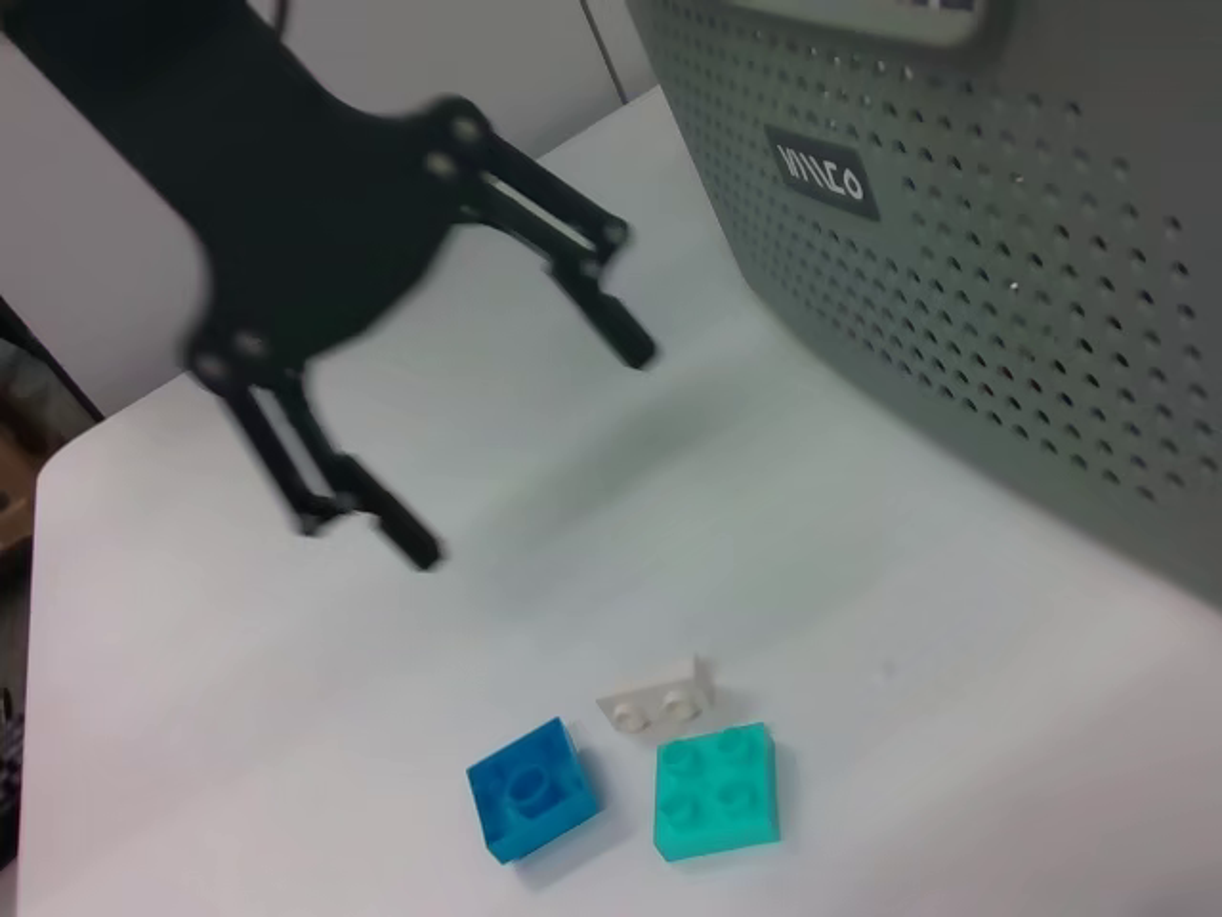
What's the blue block at pixel (531, 791)'s width (millimeters)?
=> 32 millimetres
What's the teal block at pixel (715, 803)'s width (millimeters)?
=> 32 millimetres
If I'm looking through this camera, how far away is the blue block at pixel (531, 791) (millimeters)?
=> 327 millimetres
